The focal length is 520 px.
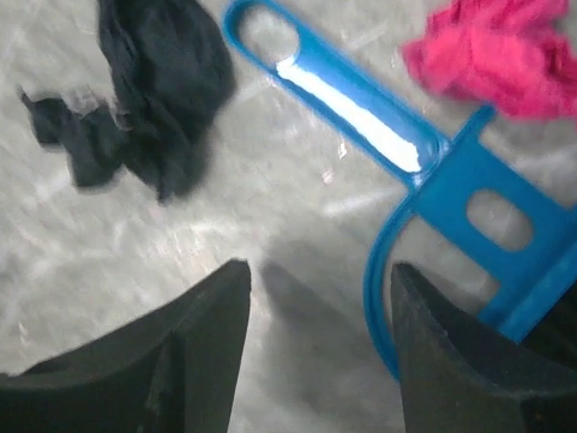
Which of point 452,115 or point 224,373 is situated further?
point 452,115

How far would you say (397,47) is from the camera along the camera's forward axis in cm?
14.8

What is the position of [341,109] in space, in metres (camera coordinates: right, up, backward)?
(0.016, 0.032, -0.153)

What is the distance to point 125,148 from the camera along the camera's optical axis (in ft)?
0.469

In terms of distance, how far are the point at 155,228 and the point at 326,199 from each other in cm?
5.8

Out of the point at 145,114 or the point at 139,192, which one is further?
the point at 139,192

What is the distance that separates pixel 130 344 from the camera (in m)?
0.089

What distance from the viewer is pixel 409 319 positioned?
108 millimetres

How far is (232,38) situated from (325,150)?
0.148ft

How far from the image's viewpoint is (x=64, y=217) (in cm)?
18.3

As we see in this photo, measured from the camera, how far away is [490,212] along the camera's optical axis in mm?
143

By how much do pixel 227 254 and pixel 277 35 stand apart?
0.070m

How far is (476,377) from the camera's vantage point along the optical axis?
0.221 feet

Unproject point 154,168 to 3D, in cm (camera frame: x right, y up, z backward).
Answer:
(-4.0, 1.5, -16.2)

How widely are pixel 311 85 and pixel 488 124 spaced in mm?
53

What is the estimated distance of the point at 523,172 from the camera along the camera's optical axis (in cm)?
14.0

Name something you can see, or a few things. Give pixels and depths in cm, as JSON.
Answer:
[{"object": "blue brush", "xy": [444, 186], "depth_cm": 14.6}]
